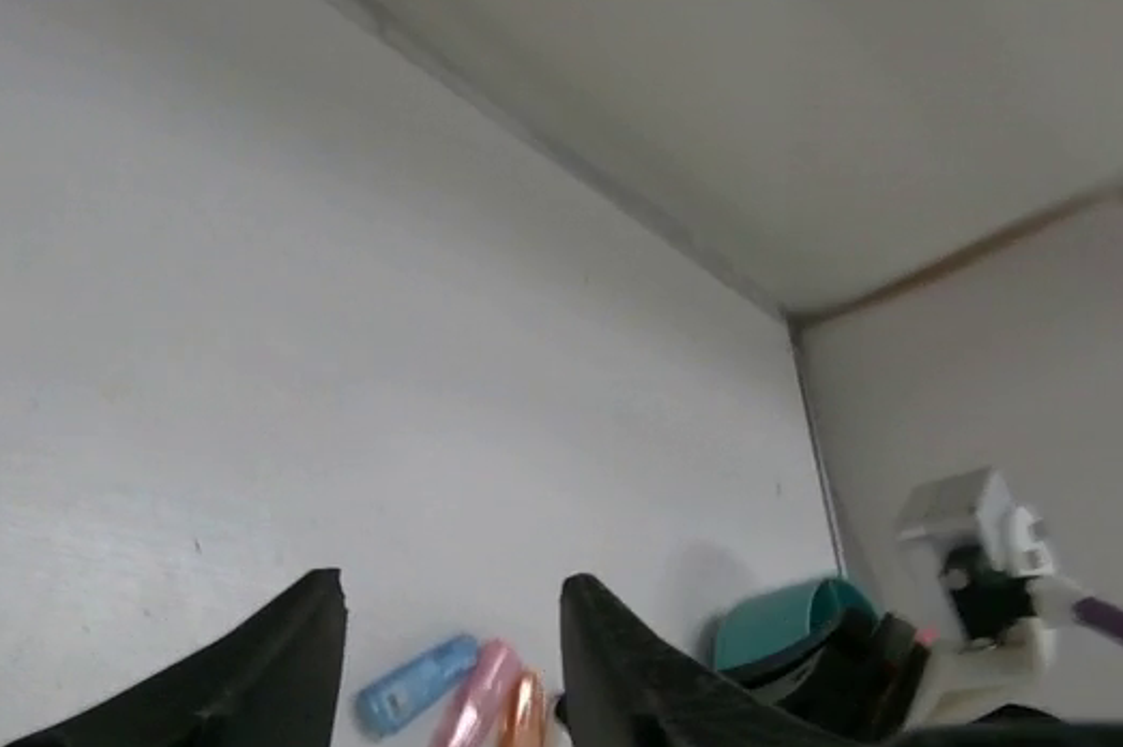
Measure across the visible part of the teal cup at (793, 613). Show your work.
Actual span ≈ 12.1 cm
Opposite edges: (714, 644), (857, 590)
Span in the image = √((857 − 714)² + (644 − 590)²) = 153 px
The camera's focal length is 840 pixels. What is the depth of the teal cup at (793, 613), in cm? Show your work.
Depth = focal length × actual span ÷ span in the image = 840 × 12.1 ÷ 153 = 66.4 cm
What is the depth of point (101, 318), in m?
0.394
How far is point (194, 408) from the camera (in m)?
0.413
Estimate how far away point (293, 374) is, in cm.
46.2
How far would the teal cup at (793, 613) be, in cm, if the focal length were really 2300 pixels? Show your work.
Depth = focal length × actual span ÷ span in the image = 2300 × 12.1 ÷ 153 = 181.9 cm
